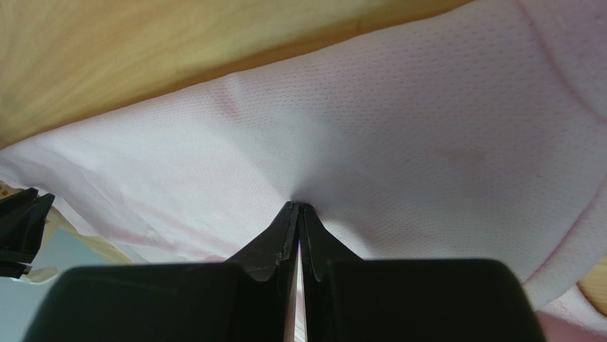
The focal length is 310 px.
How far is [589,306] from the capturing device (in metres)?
0.101

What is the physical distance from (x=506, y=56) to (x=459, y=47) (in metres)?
0.010

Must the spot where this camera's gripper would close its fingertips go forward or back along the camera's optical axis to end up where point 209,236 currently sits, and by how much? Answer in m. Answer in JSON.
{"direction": "forward", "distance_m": 0.070}

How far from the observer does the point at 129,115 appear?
160 mm

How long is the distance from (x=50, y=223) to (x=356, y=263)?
0.659 m

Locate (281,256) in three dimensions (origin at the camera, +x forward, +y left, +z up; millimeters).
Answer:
(80, 5, -23)

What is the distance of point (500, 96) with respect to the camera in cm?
7.4

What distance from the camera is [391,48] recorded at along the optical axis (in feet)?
0.255

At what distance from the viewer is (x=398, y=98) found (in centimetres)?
8.5

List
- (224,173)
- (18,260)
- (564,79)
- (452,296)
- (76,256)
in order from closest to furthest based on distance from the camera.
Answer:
(452,296), (564,79), (224,173), (18,260), (76,256)

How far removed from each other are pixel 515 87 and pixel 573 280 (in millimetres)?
69

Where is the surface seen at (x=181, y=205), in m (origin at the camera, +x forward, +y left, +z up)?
(0.208, 0.081, -0.024)

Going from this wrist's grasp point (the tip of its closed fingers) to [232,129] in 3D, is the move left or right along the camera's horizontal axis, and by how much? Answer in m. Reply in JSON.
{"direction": "left", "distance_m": 0.027}

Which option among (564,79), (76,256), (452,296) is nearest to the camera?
(452,296)

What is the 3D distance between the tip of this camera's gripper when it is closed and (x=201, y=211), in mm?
80

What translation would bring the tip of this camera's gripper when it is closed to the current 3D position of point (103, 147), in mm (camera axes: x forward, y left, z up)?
(54, 131, 33)

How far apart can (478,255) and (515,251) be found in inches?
0.44

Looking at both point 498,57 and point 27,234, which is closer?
point 498,57

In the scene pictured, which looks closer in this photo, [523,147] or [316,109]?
[523,147]

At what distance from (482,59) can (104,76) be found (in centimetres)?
16.2

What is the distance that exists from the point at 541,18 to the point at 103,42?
15.3 cm

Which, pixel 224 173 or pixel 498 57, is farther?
pixel 224 173

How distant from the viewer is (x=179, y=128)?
0.144 metres

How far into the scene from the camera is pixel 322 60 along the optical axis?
89mm

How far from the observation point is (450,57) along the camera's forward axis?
7.3cm

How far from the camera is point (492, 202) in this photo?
92 mm

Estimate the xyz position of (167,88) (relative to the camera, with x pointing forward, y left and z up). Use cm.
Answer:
(13.4, 5.8, 3.6)
